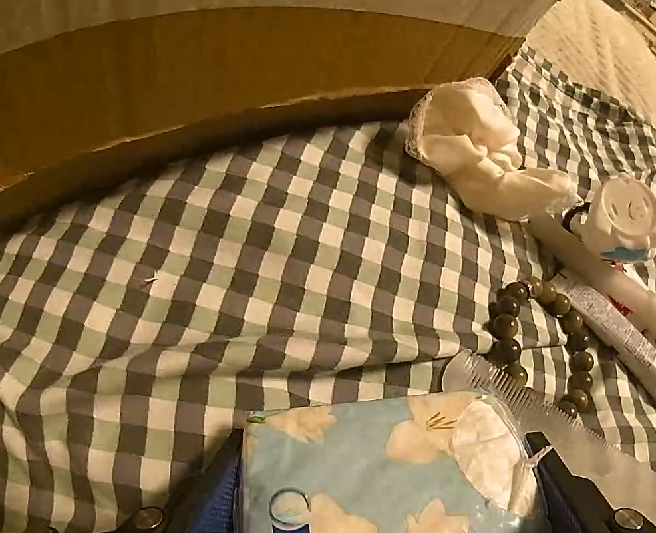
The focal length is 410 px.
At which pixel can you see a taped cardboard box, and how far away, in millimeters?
(190,14), 96 millimeters

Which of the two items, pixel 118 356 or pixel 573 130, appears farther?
pixel 573 130

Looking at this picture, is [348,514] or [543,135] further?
[543,135]

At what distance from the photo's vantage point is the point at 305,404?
0.136 meters

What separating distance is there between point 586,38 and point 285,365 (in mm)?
433

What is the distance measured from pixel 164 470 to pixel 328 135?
16.0 centimetres

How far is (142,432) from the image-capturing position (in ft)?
0.363

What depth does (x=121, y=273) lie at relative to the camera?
140 mm

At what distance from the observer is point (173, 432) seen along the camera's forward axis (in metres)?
0.114

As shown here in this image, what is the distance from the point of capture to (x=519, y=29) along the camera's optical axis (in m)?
0.159

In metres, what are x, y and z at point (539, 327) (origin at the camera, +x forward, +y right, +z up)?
(0.182, 0.104, -0.028)

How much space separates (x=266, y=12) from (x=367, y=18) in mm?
38

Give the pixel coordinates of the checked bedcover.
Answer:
[137, 287]

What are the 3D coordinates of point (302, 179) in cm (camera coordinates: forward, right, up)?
(17.9, -1.2, 3.8)

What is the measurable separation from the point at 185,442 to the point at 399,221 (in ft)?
0.421

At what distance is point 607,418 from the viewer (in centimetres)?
15.8

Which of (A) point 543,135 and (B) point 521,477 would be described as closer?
(B) point 521,477

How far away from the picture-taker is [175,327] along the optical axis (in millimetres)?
136

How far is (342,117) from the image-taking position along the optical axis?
0.189 meters

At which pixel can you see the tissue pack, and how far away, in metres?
(393,496), 0.080 metres
